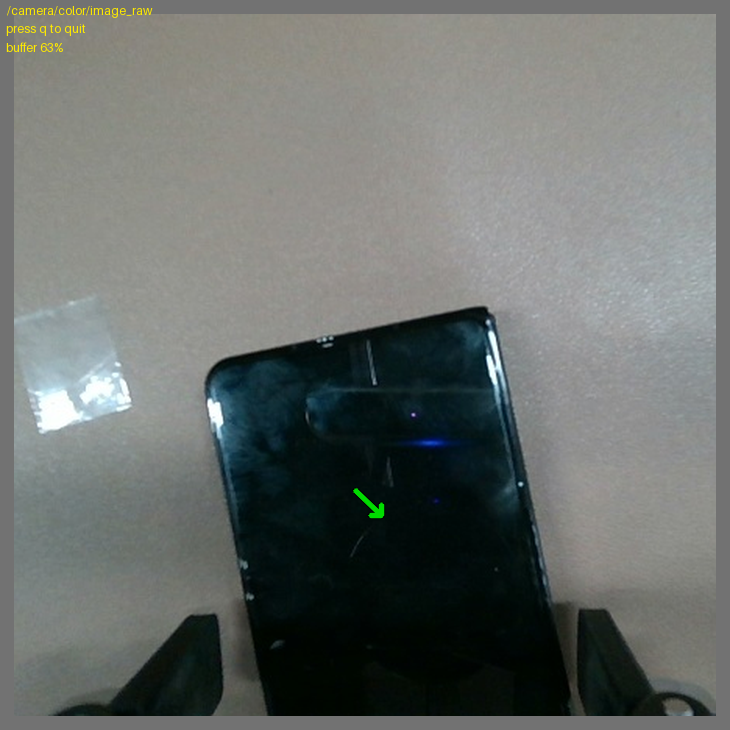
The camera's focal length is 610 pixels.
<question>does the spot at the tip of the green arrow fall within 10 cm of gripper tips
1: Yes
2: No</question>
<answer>1</answer>
